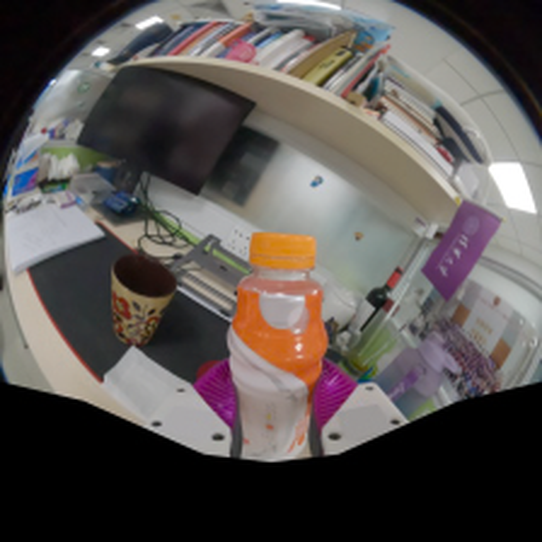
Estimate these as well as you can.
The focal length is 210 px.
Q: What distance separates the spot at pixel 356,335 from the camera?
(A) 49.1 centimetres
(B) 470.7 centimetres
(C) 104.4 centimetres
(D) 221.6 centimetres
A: (A)
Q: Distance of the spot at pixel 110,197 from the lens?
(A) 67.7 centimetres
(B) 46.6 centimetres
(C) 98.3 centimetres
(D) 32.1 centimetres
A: (B)
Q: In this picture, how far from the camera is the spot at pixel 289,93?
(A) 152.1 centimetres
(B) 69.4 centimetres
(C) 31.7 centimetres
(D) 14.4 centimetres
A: (C)
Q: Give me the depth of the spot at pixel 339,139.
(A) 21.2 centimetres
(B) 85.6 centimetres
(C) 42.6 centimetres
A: (C)
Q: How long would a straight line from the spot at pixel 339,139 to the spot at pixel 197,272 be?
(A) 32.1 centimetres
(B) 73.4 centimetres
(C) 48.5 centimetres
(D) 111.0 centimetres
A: (C)
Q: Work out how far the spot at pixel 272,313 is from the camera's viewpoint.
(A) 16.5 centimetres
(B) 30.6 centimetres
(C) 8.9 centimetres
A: (C)
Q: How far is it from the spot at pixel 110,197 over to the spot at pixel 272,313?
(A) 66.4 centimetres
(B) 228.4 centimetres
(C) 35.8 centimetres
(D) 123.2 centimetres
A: (A)
